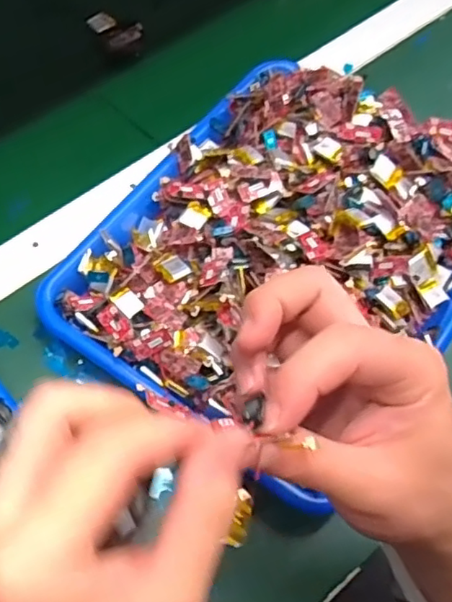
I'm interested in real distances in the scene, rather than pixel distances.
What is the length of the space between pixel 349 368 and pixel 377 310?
0.20m

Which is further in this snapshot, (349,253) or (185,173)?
(185,173)

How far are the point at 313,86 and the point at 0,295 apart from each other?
304mm

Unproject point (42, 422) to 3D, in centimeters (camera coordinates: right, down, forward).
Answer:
(-5.5, 3.7, 16.3)

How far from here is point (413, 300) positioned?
44.4 centimetres

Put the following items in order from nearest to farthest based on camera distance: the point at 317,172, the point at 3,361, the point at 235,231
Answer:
the point at 3,361, the point at 235,231, the point at 317,172

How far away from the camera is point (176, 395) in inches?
14.75

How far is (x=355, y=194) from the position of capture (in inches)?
18.19

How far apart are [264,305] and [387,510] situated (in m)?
0.09

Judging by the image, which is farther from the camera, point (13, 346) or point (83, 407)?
point (13, 346)

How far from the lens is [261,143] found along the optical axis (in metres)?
0.47

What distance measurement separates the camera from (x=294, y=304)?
0.24 meters

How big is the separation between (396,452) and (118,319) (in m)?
0.20

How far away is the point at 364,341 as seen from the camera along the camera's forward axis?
217 mm

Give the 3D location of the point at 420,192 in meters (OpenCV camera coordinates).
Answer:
(0.140, -0.076, 0.490)

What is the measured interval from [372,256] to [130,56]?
0.31 metres

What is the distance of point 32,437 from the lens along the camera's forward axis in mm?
160

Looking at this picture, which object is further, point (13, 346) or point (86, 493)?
point (13, 346)

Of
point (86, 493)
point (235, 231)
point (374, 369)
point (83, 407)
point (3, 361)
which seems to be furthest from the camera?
point (235, 231)

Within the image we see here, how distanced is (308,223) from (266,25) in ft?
3.79

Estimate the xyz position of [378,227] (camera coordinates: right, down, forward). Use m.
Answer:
(0.102, -0.047, 0.448)

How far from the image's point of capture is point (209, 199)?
45.3 centimetres

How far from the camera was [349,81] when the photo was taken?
514mm
